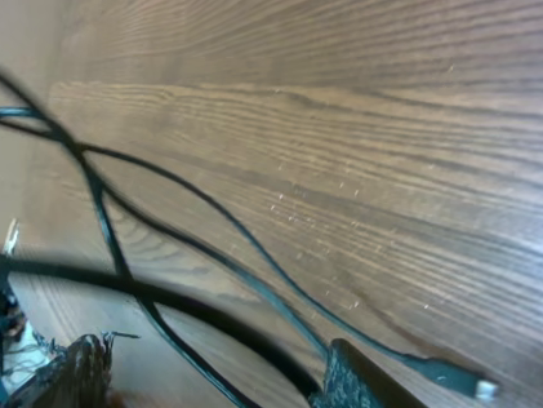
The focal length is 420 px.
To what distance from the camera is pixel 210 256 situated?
0.371 metres

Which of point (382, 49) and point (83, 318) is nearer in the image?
point (382, 49)

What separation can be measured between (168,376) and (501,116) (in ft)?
1.114

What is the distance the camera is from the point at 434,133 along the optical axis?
249 mm

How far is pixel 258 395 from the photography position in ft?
1.012

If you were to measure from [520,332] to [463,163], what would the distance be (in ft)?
0.285

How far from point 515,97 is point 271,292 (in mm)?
194

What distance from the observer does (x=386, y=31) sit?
0.281 metres

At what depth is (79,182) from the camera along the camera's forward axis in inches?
24.50

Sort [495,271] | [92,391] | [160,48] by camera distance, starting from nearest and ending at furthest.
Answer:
[92,391] → [495,271] → [160,48]

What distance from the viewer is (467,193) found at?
23.2 centimetres

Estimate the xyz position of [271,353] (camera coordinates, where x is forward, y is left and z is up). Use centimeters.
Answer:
(30.7, 0.1, -10.9)

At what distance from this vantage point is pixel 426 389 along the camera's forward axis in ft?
0.757

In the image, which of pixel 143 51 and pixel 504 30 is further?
pixel 143 51

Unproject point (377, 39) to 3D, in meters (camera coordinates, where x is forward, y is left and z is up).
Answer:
(0.286, -0.069, 0.109)

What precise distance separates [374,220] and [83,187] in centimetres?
48.7

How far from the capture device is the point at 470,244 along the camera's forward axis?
228mm

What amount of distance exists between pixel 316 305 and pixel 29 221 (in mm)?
716

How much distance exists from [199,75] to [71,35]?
510 mm

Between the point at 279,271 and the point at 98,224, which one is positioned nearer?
the point at 279,271

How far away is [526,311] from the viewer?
0.207m

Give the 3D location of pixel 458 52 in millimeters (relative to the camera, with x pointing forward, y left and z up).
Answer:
(247, -104, 85)

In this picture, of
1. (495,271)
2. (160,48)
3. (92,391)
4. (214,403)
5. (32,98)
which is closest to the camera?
(92,391)
